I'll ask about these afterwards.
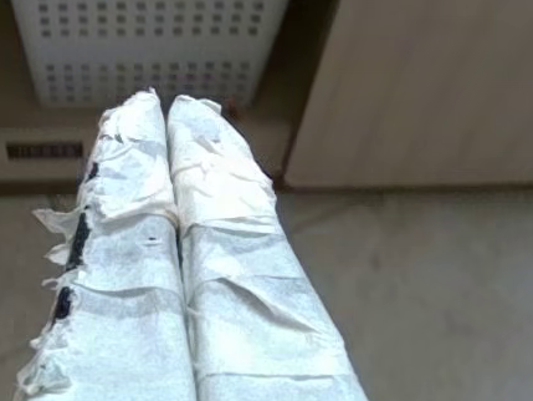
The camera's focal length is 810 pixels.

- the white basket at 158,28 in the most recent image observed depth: 0.688 m
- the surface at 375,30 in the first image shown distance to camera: 0.622 m
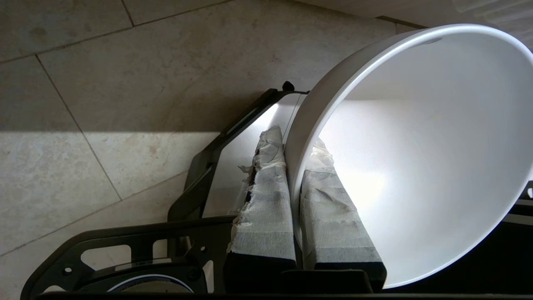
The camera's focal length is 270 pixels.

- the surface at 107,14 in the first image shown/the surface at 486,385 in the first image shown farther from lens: the surface at 486,385 in the first image shown
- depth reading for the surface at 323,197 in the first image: 0.865 m
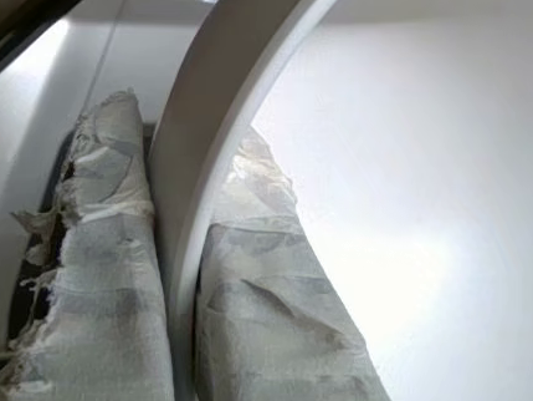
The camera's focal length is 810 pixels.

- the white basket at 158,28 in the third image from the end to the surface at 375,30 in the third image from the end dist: 0.185 m
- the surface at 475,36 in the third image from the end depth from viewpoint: 0.646 m
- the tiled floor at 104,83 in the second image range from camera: 0.553 m
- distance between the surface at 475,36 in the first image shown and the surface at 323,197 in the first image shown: 0.268 m
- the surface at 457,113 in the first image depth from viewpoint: 0.732 m
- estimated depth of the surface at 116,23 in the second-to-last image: 0.539 m
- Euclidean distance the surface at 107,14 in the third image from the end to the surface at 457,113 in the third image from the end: 0.311 m
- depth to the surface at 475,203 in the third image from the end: 0.886 m
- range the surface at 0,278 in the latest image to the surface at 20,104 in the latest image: 0.116 m
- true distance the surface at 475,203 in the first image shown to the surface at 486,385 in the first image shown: 0.193 m
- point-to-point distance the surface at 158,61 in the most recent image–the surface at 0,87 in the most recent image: 0.111 m
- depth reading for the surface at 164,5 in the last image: 0.539 m
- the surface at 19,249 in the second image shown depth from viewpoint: 0.553 m
